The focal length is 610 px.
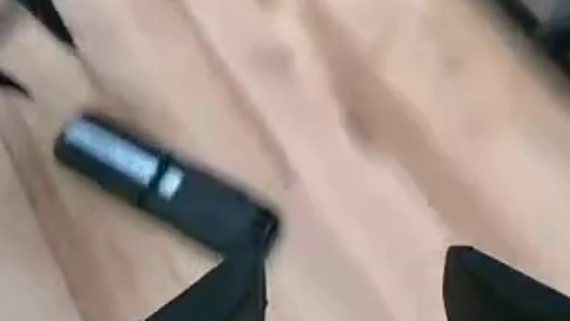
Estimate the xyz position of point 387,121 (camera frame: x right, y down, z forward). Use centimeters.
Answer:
(6.7, -2.6, 39.8)

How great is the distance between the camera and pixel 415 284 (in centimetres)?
35.0

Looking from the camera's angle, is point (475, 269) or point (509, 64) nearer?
point (475, 269)

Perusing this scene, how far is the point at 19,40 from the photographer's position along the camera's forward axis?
0.429 meters

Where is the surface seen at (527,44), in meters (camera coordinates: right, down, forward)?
(0.171, -0.082, 0.424)

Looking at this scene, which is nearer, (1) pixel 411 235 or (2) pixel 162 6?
(1) pixel 411 235

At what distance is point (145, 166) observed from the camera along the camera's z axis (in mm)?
363

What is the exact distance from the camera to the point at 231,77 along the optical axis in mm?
414

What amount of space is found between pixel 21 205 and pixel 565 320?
358 millimetres

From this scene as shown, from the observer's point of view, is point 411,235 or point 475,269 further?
point 411,235

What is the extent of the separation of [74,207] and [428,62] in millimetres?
251

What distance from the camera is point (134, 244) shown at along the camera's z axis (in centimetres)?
36.2

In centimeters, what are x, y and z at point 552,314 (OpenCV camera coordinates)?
(3.4, 2.0, 7.5)

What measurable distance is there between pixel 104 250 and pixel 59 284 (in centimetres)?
3.1

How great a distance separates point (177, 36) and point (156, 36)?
14 millimetres

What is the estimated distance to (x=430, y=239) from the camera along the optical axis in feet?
1.187

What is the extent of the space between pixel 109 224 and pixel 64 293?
0.154 feet

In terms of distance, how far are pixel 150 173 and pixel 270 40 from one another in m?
0.133

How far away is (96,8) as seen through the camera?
1.449 ft

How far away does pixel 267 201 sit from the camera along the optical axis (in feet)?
1.225

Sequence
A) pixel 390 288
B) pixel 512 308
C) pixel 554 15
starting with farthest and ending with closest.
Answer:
pixel 554 15 → pixel 390 288 → pixel 512 308

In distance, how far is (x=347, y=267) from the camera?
13.97 inches

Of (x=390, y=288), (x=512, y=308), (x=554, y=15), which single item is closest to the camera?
(x=512, y=308)
